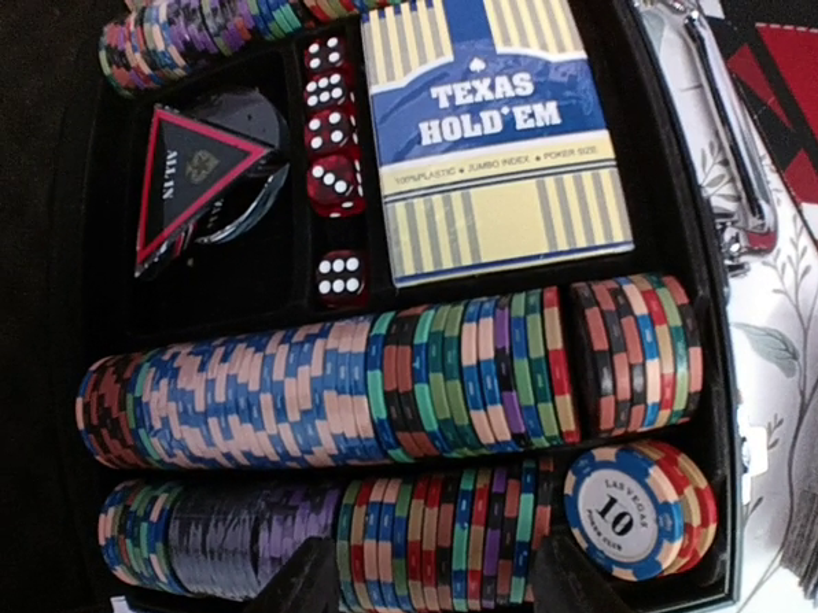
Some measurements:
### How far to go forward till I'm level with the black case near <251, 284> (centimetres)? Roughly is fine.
To be level with the black case near <251, 284>, the gripper must still advance 8 centimetres.

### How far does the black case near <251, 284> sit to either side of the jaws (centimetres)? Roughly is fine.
The horizontal offset in the image from the tool tip to the black case near <251, 284> is 6 centimetres to the left.

